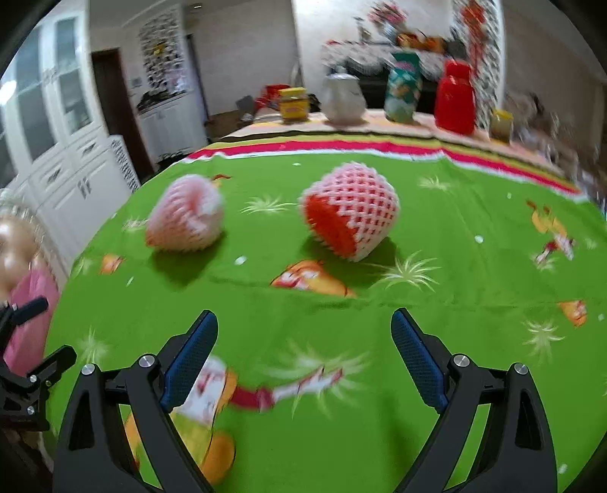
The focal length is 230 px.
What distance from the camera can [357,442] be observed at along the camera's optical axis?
10.4 centimetres

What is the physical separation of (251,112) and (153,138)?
1.662 metres

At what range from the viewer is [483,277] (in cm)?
17.9

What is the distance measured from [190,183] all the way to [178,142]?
10.483ft

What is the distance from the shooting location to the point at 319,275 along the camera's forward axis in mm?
203

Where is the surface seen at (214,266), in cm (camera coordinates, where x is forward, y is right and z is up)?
(22.5, -9.2, -1.6)

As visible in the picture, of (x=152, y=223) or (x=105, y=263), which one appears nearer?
(x=152, y=223)

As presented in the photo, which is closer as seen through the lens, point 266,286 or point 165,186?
point 266,286

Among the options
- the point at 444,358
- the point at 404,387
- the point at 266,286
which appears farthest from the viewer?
the point at 266,286

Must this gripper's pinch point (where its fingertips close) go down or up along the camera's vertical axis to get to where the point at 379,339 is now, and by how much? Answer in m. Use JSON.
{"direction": "down", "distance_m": 0.028}

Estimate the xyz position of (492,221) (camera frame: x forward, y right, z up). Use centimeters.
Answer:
(23.5, 24.8, 3.9)

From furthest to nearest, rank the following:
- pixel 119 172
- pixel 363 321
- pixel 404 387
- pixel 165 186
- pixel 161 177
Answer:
pixel 119 172 → pixel 161 177 → pixel 165 186 → pixel 363 321 → pixel 404 387

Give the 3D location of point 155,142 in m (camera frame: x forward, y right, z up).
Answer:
(2.537, -2.107, 1.525)

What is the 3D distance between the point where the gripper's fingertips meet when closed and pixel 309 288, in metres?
0.065

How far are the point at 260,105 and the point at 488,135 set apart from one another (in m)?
3.172

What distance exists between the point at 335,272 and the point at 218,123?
4.141 meters

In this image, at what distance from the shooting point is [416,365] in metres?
0.080

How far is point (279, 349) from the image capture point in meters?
0.157

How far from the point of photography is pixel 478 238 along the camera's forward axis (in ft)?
0.712

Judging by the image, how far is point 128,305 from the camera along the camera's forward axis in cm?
19.4

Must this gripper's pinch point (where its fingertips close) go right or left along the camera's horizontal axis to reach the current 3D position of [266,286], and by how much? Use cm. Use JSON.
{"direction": "left", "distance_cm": 3.5}

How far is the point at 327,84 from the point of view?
1.666ft

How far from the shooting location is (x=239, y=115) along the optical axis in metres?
3.350

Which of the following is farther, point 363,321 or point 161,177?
point 161,177

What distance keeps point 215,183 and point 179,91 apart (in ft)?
10.492

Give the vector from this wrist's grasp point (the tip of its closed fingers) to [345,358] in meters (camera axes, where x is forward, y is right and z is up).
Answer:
(0.019, 0.027, -0.038)

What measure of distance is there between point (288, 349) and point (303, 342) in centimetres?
1.2
